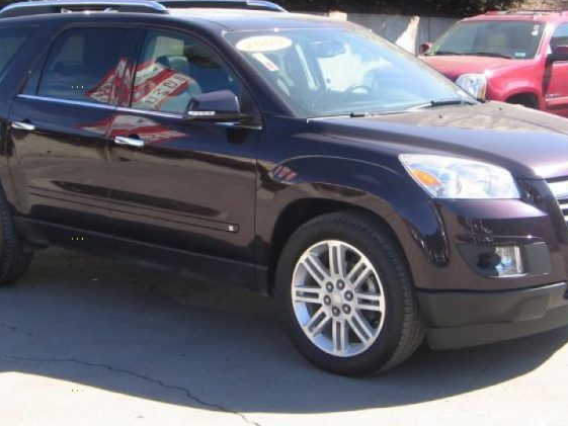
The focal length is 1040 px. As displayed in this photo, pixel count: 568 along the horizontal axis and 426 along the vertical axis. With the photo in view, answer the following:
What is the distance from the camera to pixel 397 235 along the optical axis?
16.2 feet

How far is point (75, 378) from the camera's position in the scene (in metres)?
5.38

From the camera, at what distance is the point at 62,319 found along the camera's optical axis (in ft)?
21.2

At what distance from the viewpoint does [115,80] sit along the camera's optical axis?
622 centimetres

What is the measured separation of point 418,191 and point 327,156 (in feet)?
1.80

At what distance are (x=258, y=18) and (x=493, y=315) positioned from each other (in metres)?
2.44

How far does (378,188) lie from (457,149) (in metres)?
0.44

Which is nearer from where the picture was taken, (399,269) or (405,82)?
(399,269)

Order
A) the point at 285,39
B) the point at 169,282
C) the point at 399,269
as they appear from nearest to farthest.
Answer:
the point at 399,269
the point at 285,39
the point at 169,282

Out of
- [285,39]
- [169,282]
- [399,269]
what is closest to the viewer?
[399,269]

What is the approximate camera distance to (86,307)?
22.0ft

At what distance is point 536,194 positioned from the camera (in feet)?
16.1

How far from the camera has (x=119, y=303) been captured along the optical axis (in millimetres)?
6780

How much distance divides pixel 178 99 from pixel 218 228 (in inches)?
31.7

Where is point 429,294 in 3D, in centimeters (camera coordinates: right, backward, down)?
(68, -485, 38)

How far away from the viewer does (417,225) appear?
4.84 metres

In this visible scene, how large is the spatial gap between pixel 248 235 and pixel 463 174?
1.22 meters

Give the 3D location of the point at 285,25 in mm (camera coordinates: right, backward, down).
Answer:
(6, -6201, -1119)

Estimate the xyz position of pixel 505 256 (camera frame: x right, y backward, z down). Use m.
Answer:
(1.02, -4.82, 0.20)

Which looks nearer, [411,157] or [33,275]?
[411,157]

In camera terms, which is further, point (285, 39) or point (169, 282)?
point (169, 282)

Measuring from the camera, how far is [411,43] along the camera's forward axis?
16.8 metres

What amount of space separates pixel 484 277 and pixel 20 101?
342 cm
